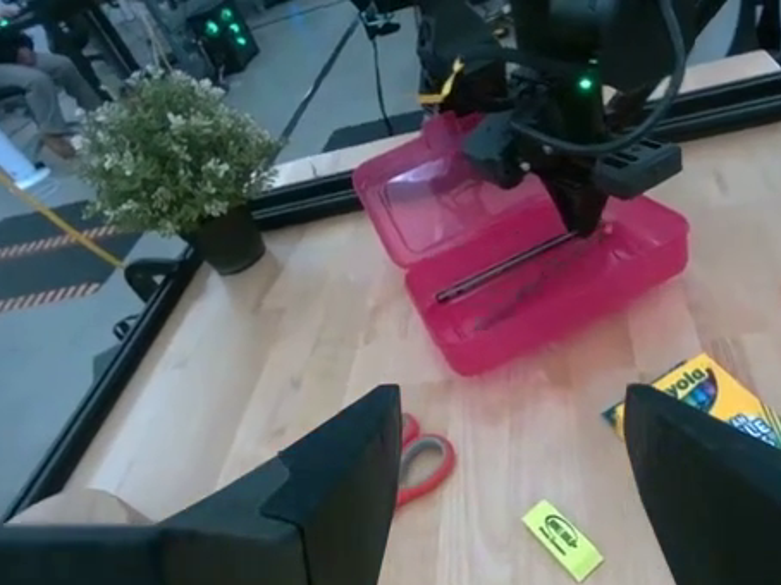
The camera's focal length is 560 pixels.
So in this frame, is the gripper off to the left or the right of the yellow-green crayon box at (x=699, y=384)? Answer: left
Is 40 cm forward too far, in the sense that the gripper's fingertips would go past the yellow-green crayon box at (x=699, y=384)? Answer: yes
